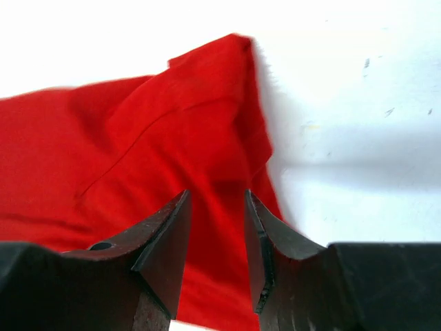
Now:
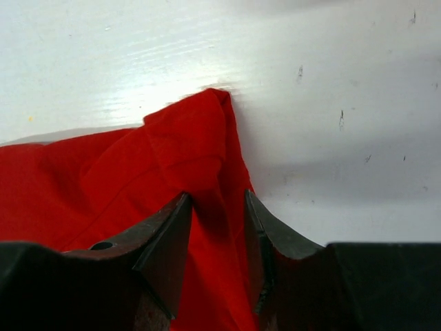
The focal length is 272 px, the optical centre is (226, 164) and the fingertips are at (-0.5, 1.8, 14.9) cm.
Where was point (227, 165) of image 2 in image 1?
[245, 111]
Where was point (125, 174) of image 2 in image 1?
[150, 116]
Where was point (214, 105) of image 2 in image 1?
[235, 51]
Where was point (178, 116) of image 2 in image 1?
[199, 60]
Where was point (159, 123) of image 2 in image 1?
[182, 66]
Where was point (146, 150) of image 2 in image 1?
[168, 93]
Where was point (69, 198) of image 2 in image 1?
[98, 139]
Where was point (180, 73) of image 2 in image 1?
[208, 17]
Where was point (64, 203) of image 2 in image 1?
[93, 143]
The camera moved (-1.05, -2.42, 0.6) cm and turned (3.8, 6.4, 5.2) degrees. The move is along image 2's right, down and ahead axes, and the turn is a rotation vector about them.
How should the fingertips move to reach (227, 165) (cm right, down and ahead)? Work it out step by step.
Match in image 1: (245, 111)
Lens distortion: small
With the camera's turn undone = (245, 111) rotated by (-3.8, -6.4, -5.2) degrees = (211, 129)
Parallax in y = 129 - 165 = -36 px
Pixels from centre = 129 - 164 = -35 px
Depth = (focal length * move down - pixels from centre * move ahead) / parallax = (272 * (-2.42) - (-35) * 0.6) / (-36) = (-658.24 - (-21)) / (-36) = -637.24 / (-36) = 17.7 cm
Right of the camera = (x - centre x) * depth / focal length = (227 - 226) * 17.7 / 272 = 0.1 cm
Down from the camera = (y - centre y) * depth / focal length = (165 - 164) * 17.7 / 272 = 0.1 cm
Offset = (right, down, depth) - fingertips = (0.1, 0.1, 17.7) - (-0.5, 1.8, 14.9) = (0.6, -1.7, 2.8) cm
Would the fingertips close on that exact spot? no
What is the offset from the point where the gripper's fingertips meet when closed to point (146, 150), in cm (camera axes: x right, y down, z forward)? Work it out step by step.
Match in image 1: (168, 93)
Lens distortion: small
With the camera's turn undone = (168, 93) rotated by (-3.8, -6.4, -5.2) degrees = (131, 117)
Parallax in y = 117 - 150 = -33 px
Pixels from centre = 117 - 164 = -47 px
Depth = (focal length * move down - pixels from centre * move ahead) / parallax = (272 * (-2.42) - (-47) * 0.6) / (-33) = (-658.24 - (-28.2)) / (-33) = -630.04 / (-33) = 19.1 cm
Right of the camera = (x - centre x) * depth / focal length = (146 - 226) * 19.1 / 272 = -5.6 cm
Down from the camera = (y - centre y) * depth / focal length = (150 - 164) * 19.1 / 272 = -1.0 cm
Offset = (right, down, depth) - fingertips = (-5.6, -1.0, 19.1) - (-0.5, 1.8, 14.9) = (-5.1, -2.8, 4.2) cm
Would the fingertips close on that exact spot? no
